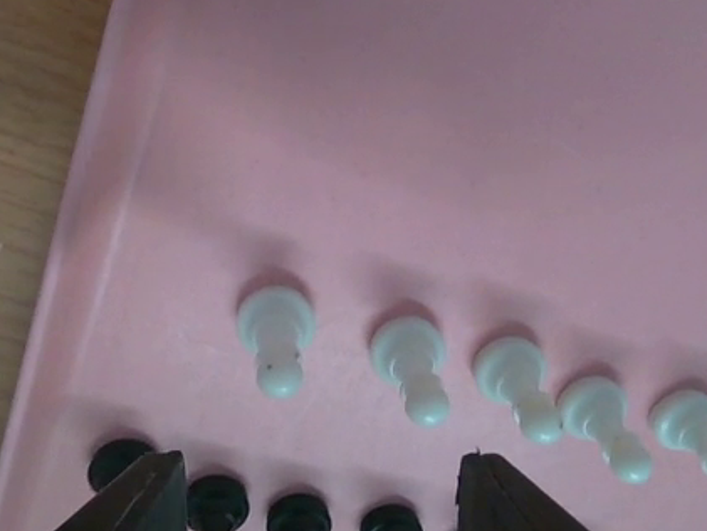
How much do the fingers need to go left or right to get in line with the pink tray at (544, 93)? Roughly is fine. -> I'd say 40 millimeters right.
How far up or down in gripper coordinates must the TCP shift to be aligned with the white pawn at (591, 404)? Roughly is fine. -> You'd move 20 millimeters down.
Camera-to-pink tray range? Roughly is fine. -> It's about 120 millimeters away.
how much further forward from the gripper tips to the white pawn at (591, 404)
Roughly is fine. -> 48 millimeters more.
